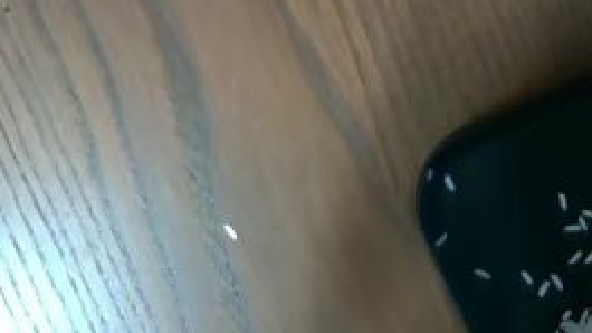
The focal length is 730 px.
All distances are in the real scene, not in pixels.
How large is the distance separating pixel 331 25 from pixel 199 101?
0.054 m

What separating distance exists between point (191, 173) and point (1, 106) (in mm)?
68

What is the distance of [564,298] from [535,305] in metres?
0.012

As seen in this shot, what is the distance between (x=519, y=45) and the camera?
0.876 ft

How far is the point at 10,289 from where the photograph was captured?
0.254 m

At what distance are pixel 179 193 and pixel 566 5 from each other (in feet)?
0.520

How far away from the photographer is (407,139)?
26.3 centimetres

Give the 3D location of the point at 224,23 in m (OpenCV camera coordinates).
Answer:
(-0.025, -0.050, 0.261)

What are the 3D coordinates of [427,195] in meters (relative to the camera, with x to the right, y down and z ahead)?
(0.048, 0.011, 0.262)

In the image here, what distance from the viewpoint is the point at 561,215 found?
264 mm

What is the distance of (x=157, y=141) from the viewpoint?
25.9cm

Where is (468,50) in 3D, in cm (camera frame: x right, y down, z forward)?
(6.4, -4.3, 26.6)

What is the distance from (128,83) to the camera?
0.849 feet

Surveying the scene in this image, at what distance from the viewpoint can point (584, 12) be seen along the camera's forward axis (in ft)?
0.883

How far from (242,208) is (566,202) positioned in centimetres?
12.0

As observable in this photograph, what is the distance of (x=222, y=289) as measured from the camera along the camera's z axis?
258 mm

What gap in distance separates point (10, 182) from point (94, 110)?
3.8 cm

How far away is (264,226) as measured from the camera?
0.852ft
